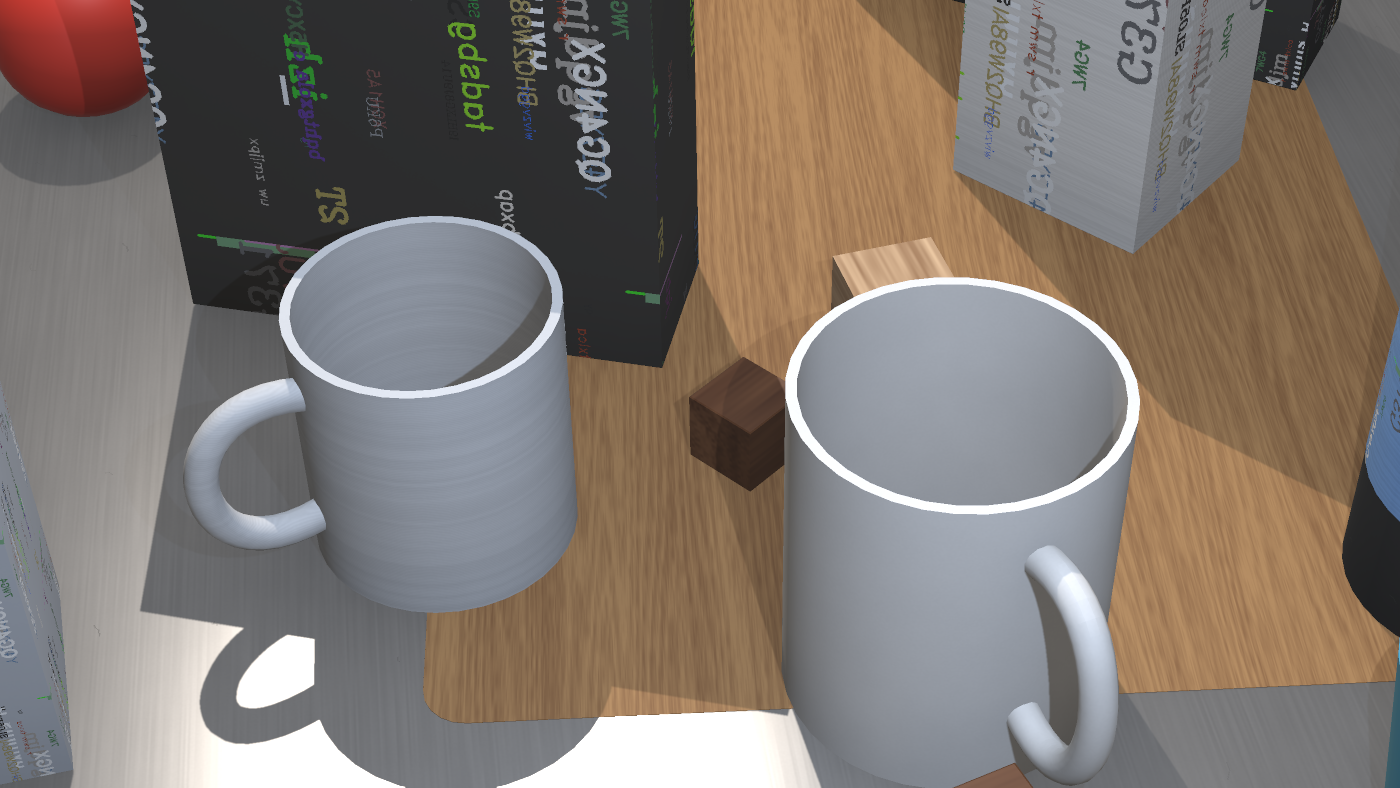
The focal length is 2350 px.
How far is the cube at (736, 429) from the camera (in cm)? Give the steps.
Actual span ≈ 3.8 cm
Opposite edges: (736, 482), (737, 361)
Span in the image = √((737 − 736)² + (482 − 361)²) = 121 px
Distance = focal length × actual span ÷ span in the image = 2350 × 3.8 ÷ 121 = 73.8 cm
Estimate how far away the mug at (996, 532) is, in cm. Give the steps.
Actual span ≈ 8.7 cm
Opposite edges: (783, 530), (1120, 534)
Span in the image = √((1120 − 783)² + (534 − 530)²) = 337 px
Distance = focal length × actual span ÷ span in the image = 2350 × 8.7 ÷ 337 = 60.7 cm
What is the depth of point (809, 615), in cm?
62.4
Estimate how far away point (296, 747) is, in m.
0.65
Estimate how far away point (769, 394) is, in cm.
72.1
